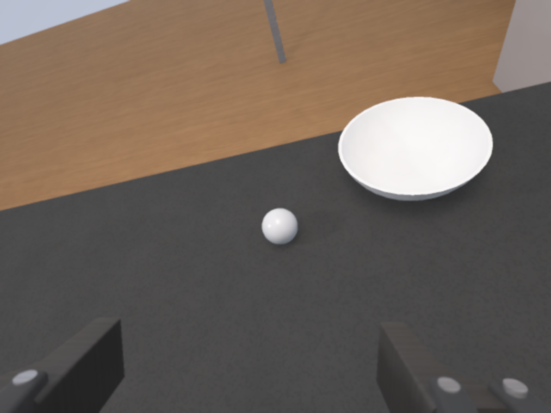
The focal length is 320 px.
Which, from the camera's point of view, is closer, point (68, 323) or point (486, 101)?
point (68, 323)

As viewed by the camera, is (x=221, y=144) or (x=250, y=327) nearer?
(x=250, y=327)

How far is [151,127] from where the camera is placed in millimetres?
2024

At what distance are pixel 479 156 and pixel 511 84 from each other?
4.408ft

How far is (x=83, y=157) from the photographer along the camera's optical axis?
2.015 metres

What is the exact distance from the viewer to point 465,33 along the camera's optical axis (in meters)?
1.774

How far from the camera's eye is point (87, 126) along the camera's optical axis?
2.258m

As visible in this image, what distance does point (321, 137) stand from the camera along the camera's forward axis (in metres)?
0.494

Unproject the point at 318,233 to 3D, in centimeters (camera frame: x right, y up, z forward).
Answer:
(5.3, -3.3, 38.9)

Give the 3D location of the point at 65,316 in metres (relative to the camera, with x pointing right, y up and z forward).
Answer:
(-0.272, -0.142, 0.411)

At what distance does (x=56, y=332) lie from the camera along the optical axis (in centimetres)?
39.9

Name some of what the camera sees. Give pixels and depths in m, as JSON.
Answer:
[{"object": "ball", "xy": [280, 226], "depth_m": 0.362}, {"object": "bowl", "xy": [415, 148], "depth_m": 0.426}]

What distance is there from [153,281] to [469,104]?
49.9 centimetres

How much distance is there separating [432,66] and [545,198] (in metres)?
1.605

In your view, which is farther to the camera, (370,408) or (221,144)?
(221,144)

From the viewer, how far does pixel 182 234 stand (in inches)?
17.52

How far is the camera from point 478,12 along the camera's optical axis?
1872 millimetres

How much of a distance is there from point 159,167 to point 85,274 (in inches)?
54.63
